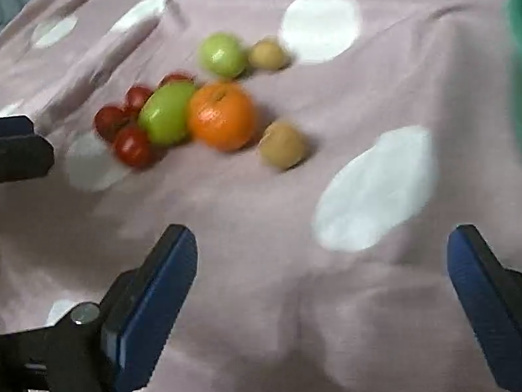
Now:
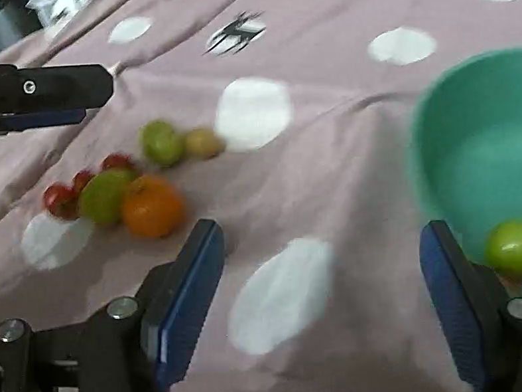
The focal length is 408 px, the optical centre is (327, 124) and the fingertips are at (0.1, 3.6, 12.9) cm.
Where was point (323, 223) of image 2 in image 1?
[416, 114]
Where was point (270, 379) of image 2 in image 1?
[382, 269]
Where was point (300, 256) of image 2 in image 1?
[397, 146]
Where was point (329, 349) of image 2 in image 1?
[441, 236]
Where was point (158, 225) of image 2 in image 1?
[230, 128]
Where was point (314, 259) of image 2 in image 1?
[414, 146]
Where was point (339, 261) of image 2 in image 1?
[442, 146]
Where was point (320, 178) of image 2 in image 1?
[403, 78]
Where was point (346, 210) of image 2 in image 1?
[440, 101]
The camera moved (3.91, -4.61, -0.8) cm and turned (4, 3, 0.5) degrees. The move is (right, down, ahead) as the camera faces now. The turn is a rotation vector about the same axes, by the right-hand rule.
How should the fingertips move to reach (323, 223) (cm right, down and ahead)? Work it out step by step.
Match in image 1: (416, 114)
Lens distortion: small
With the camera's turn undone = (416, 114) rotated by (-4, -3, -0.5) degrees = (394, 142)
Disparity in y = 142 - 223 = -81 px
Pixels from centre = 142 - 124 = 18 px
Depth = (focal length * move down - pixels from centre * move ahead) / disparity = (408 * (-4.61) - 18 * (-0.8)) / (-81) = (-1880.88 - (-14.4)) / (-81) = -1866.48 / (-81) = 23.0 cm
Right of the camera = (x - centre x) * depth / focal length = (323 - 327) * 23.0 / 408 = -0.2 cm
Down from the camera = (y - centre y) * depth / focal length = (223 - 124) * 23.0 / 408 = 5.6 cm
From the fingertips = (right, down, depth) - fingertips = (-0.2, 5.6, 23.0) - (0.1, 3.6, 12.9) = (-0.3, 2.0, 10.1) cm
Would closing now pinch that exact spot? no
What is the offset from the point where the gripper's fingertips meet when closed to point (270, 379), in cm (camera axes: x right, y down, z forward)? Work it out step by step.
Match in image 1: (382, 269)
Lens distortion: too large to triangulate
Estimated depth: about 14.7 cm
Right of the camera: about -2.4 cm
Down from the camera: about 10.8 cm
From the fingertips = (right, down, depth) - fingertips = (-2.4, 10.8, 14.7) - (0.1, 3.6, 12.9) = (-2.5, 7.2, 1.8) cm
Would closing now pinch that exact spot? no
